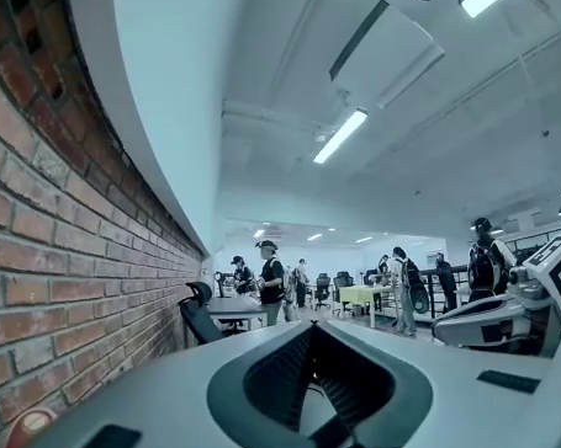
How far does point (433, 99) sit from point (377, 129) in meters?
1.02

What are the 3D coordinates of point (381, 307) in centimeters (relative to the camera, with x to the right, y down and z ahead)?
(224.7, 193.2, 361.8)

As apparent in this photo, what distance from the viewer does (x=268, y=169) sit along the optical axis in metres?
3.69

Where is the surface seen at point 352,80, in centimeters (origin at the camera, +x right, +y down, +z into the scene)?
(62.4, -140.2, 145.5)

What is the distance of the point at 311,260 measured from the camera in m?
4.91

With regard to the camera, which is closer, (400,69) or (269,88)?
(400,69)

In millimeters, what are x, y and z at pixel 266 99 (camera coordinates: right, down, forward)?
(-223, -1580, 2157)

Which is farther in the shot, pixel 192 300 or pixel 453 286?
pixel 453 286

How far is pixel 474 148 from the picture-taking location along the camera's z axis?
8.105ft

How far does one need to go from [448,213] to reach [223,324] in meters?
6.57

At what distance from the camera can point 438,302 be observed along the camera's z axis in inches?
102.34

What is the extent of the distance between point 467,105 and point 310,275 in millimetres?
5024

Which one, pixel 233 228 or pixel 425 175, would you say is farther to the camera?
pixel 233 228

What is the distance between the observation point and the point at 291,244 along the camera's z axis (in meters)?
4.98

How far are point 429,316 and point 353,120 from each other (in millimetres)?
3715

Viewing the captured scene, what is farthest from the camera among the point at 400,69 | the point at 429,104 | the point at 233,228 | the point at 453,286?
the point at 233,228

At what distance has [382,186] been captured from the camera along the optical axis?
13.611ft

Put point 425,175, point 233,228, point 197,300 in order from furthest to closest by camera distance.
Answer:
point 233,228 → point 425,175 → point 197,300

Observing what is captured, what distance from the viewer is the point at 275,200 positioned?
3.64 meters

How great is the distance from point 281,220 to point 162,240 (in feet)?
8.58

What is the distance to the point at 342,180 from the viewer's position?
3.99m

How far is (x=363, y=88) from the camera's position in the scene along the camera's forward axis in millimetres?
1514

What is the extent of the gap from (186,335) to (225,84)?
2.44 metres
